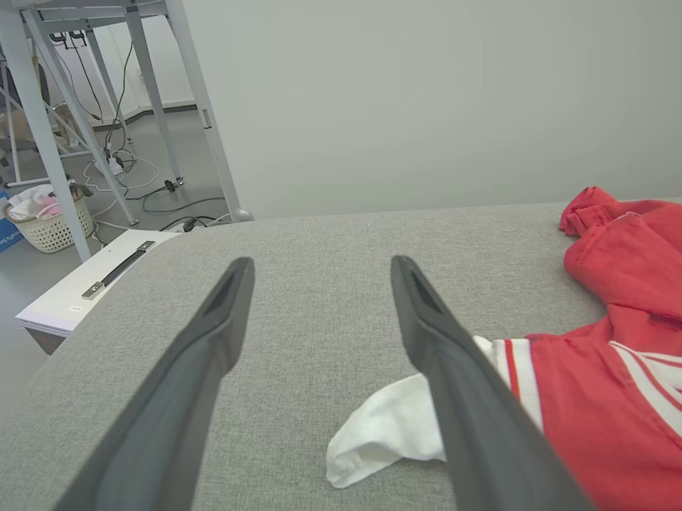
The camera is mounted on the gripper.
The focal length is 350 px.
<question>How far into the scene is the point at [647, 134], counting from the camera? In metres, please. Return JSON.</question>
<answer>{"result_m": 0.556}</answer>
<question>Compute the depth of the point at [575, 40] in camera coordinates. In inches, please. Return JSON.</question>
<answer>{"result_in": 19.2}</answer>
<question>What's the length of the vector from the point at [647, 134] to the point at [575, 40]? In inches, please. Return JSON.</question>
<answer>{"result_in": 7.8}</answer>
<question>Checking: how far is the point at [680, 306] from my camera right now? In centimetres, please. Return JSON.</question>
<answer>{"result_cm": 24.1}</answer>
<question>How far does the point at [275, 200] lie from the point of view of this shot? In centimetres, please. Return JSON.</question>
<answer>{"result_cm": 70.6}</answer>
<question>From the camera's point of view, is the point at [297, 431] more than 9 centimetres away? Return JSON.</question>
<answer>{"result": true}</answer>
